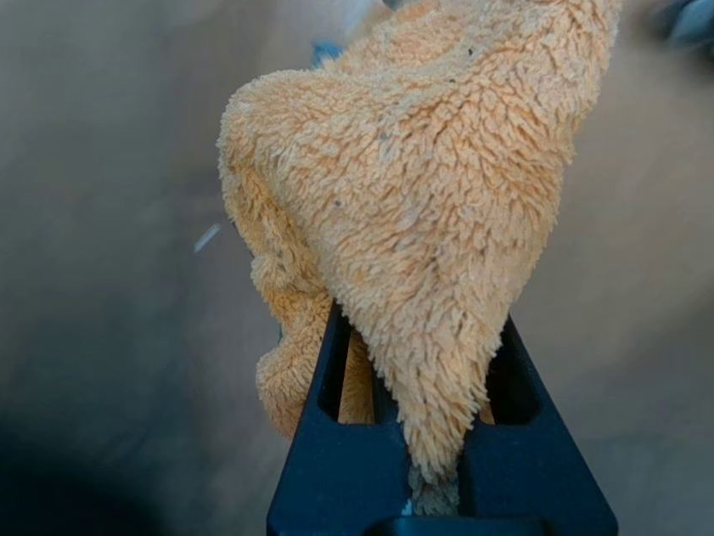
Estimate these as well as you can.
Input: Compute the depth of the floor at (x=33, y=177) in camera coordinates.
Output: around 37 cm
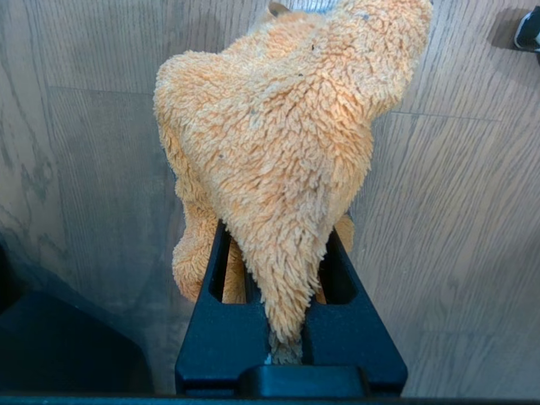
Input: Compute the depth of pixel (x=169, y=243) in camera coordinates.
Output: around 45 cm
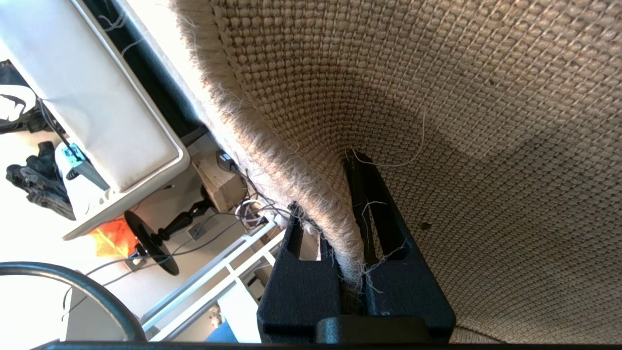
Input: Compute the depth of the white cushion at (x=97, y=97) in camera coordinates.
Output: around 111 cm
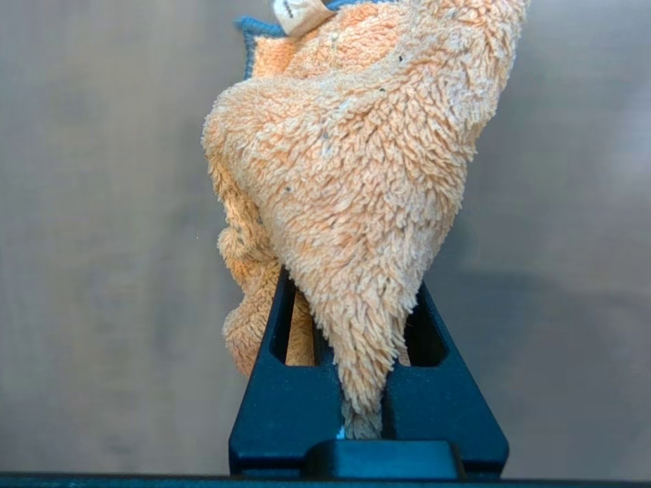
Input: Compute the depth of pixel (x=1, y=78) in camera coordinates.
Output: around 16 cm
